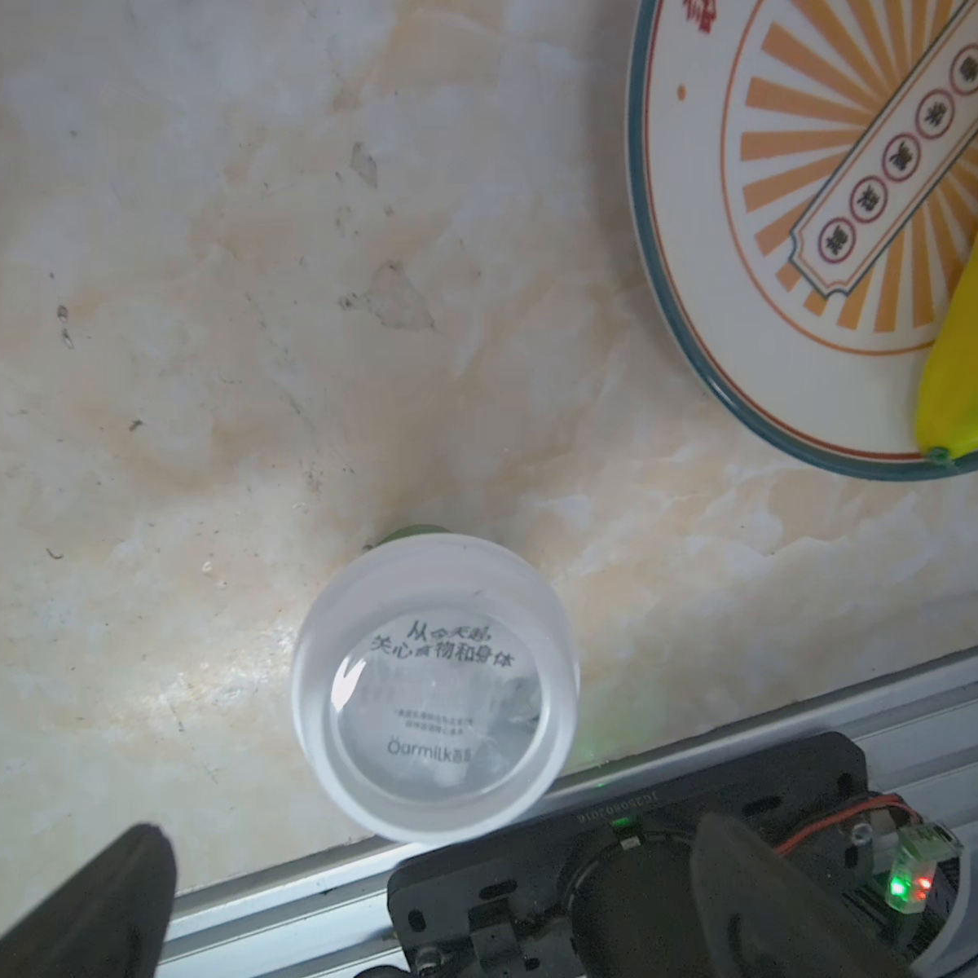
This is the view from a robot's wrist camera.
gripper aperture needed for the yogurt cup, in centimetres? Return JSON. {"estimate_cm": 6.5}
